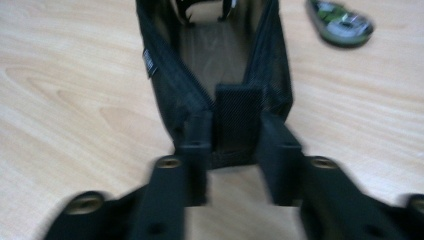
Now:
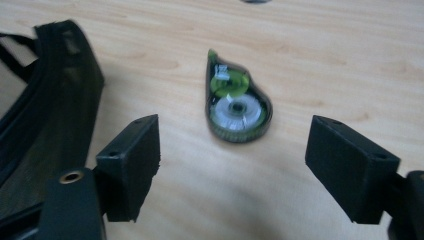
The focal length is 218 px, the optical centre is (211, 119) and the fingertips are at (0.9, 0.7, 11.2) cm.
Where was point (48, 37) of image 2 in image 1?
out of view
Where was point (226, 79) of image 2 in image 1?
[330, 11]
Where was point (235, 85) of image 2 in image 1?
[338, 13]
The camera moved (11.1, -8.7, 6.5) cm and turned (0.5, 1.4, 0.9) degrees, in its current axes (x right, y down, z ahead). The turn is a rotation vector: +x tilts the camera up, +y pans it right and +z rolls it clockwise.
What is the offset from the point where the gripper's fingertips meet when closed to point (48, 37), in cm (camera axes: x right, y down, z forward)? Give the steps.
Same point in image 1: out of view, so can't triangulate
Depth ≈ 13.7 cm
Right of the camera ≈ -10.4 cm
Down from the camera ≈ -5.2 cm
Offset = (right, down, depth) − fingertips = (-10.4, -5.2, 13.7) − (0.9, 0.7, 11.2) = (-11.3, -5.9, 2.5) cm
Would closing now pinch that exact spot? no
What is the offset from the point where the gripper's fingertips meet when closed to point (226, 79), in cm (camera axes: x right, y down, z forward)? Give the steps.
Same point in image 1: (330, 11)
Lens distortion: small
With the camera's turn undone = (330, 11) rotated by (-0.5, -1.4, -0.9) degrees = (321, 13)
Disparity in x = 321 − 226 = 95 px
Pixels from centre = 321 − 211 = 110 px
Depth = (focal length × move right − pixels from centre × move ahead) ÷ disparity = (218 × 11.1 − 110 × 6.5) ÷ 95 = (2419.8 − 715) ÷ 95 = 1704.8 ÷ 95 = 17.9 cm
Right of the camera = (x − centre x) × depth ÷ focal length = (226 − 211) × 17.9 ÷ 218 = 1.2 cm
Down from the camera = (y − centre y) × depth ÷ focal length = (79 − 119) × 17.9 ÷ 218 = -3.3 cm
Offset = (right, down, depth) − fingertips = (1.2, -3.3, 17.9) − (0.9, 0.7, 11.2) = (0.3, -4.0, 6.7) cm
Would closing now pinch that exact spot? no
